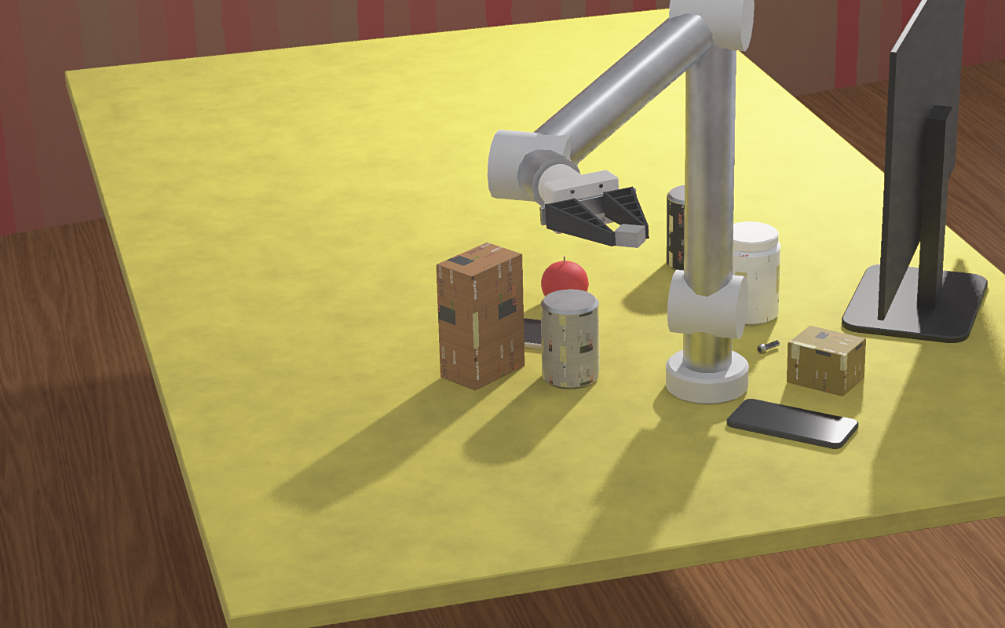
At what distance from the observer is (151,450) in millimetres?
4797

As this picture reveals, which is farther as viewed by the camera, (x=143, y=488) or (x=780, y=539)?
(x=143, y=488)

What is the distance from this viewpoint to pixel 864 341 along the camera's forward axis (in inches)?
115.49

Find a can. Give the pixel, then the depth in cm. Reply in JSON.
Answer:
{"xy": [570, 339], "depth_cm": 291.8}

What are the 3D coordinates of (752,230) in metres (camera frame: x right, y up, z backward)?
(0.335, 0.112, -3.098)

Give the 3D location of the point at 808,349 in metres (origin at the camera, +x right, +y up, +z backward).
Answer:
(0.385, -0.045, -2.916)

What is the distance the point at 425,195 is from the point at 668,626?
1011 mm

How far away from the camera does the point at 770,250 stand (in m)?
3.075

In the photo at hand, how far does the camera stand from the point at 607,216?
2530mm

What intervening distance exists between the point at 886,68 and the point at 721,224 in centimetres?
413.4

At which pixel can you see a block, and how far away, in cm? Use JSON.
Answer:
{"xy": [630, 235], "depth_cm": 242.2}

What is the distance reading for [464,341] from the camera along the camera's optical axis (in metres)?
2.936

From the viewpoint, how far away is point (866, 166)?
3649 millimetres

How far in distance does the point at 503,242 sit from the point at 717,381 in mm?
609

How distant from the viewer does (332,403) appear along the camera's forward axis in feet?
9.618

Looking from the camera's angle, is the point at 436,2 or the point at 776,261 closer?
the point at 776,261

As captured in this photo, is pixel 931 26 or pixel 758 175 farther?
pixel 758 175

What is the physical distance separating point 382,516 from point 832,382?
62.5 centimetres

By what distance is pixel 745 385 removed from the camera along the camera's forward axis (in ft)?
9.573
